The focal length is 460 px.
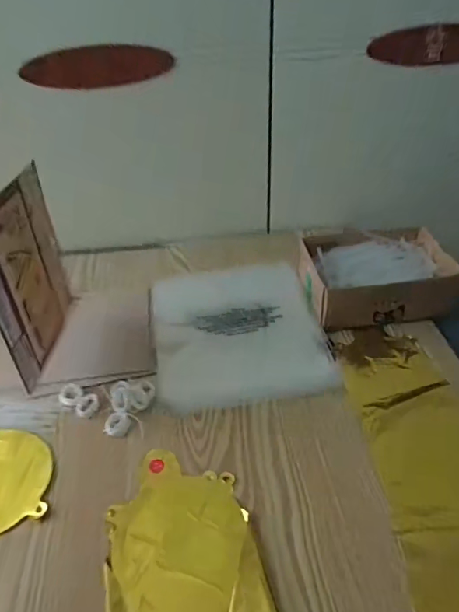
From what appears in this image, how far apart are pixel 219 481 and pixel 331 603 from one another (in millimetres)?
139

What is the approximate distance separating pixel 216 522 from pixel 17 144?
55.5 centimetres

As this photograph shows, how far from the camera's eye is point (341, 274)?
0.623m

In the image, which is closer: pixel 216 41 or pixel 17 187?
pixel 17 187

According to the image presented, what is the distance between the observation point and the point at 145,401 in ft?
1.679

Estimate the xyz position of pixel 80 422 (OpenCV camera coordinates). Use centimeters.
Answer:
(-16.4, 12.8, 50.1)

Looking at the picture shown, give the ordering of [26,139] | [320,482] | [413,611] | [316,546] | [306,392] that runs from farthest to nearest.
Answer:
[26,139] → [306,392] → [320,482] → [316,546] → [413,611]

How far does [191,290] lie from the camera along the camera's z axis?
2.114 ft

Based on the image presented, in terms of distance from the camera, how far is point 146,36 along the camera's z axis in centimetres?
68.9

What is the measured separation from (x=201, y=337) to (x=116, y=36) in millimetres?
463

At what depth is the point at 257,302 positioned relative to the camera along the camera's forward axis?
624 millimetres

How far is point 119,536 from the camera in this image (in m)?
0.408

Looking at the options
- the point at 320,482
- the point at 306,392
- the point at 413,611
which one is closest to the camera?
the point at 413,611

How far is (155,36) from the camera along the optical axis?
69.5 cm

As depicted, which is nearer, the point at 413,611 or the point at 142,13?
the point at 413,611

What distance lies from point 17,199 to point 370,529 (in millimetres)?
457

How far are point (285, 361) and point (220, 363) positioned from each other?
0.258 feet

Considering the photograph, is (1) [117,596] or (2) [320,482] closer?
(1) [117,596]

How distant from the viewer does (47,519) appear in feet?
1.392

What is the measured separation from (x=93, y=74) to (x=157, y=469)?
0.517m

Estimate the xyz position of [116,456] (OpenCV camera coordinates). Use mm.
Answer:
(-116, 155, 468)

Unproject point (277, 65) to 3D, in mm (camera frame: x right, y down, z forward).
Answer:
(74, -369, 701)

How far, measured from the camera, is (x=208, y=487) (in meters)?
0.443
